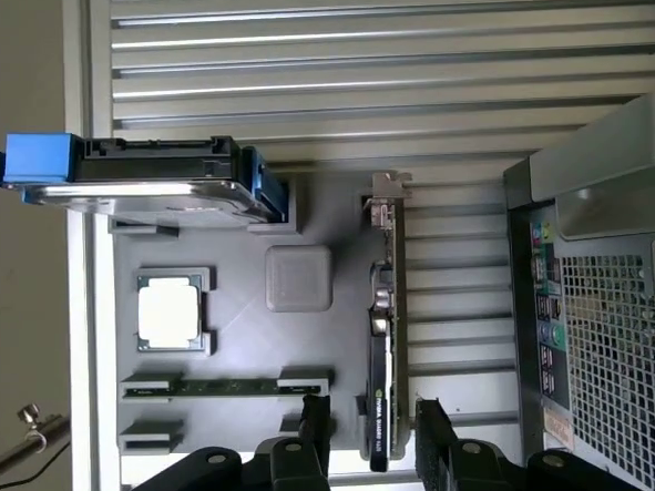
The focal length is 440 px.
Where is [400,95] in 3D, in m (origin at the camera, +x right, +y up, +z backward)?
(0.057, 0.117, -0.340)

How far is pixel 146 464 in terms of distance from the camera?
12.97 inches

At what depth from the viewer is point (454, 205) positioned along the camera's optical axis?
1.098 feet

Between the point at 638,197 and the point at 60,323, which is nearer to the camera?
the point at 638,197

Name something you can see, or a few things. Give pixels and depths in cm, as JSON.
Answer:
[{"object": "silver flat drive", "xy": [151, 201], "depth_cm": 20.2}, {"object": "grey plastic holder tray", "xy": [239, 353], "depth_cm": 32.7}]

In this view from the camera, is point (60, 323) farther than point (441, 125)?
Yes

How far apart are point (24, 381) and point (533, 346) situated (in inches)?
52.71

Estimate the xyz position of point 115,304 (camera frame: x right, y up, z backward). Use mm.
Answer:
(-160, -44, -331)

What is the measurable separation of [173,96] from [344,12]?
5.91 inches

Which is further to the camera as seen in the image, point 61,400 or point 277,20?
point 61,400

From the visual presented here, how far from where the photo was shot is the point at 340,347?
0.326m

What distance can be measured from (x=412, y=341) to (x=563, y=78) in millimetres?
240

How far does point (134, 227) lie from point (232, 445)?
17.3 cm

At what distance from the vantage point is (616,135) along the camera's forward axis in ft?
0.632

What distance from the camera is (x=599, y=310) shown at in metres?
0.237

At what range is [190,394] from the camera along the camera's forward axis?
11.87 inches

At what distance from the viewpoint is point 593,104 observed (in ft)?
1.105

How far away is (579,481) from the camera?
0.091 m
